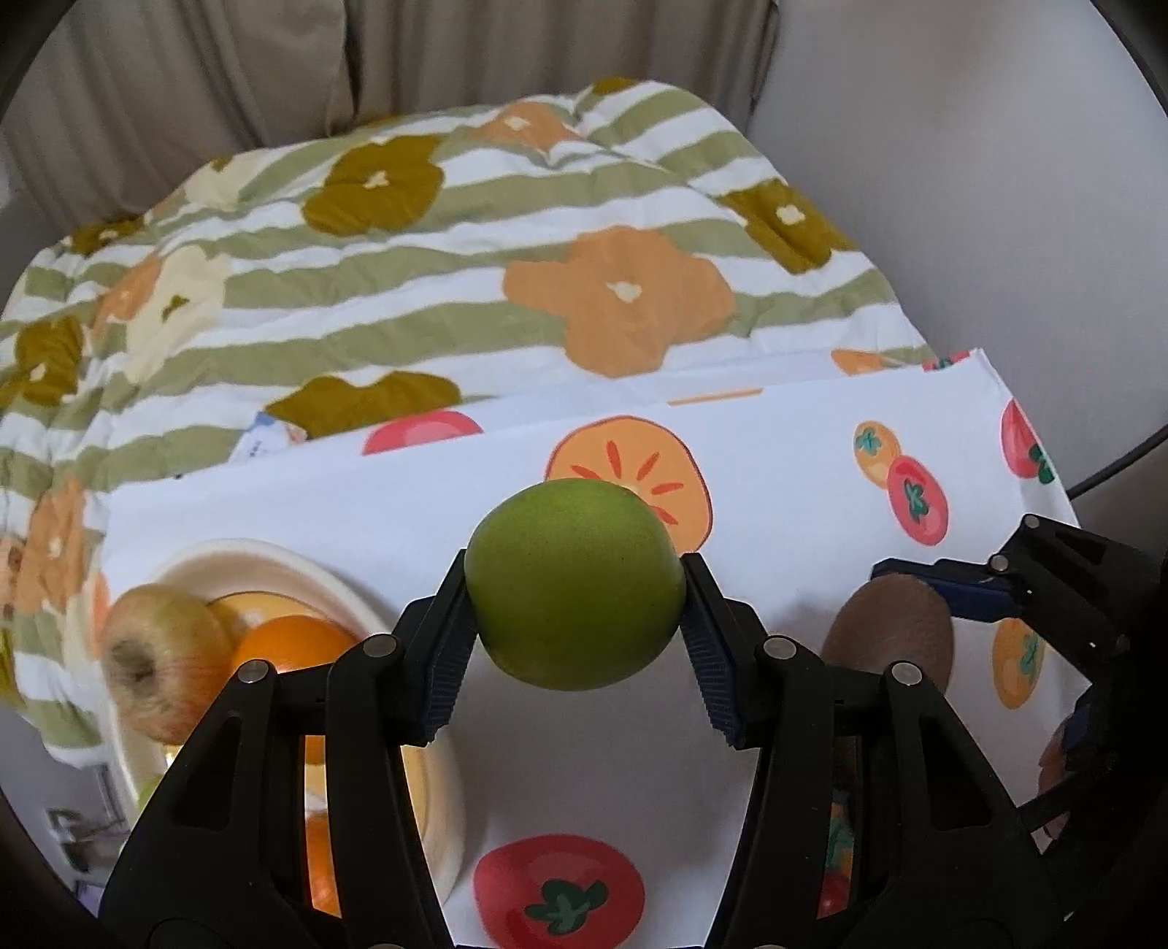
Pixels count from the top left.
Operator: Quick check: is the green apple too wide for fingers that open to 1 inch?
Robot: yep
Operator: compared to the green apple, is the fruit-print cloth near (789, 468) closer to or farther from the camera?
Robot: farther
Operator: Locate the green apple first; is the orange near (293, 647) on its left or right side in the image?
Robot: left
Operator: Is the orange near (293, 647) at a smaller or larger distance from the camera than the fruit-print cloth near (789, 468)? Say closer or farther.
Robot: closer
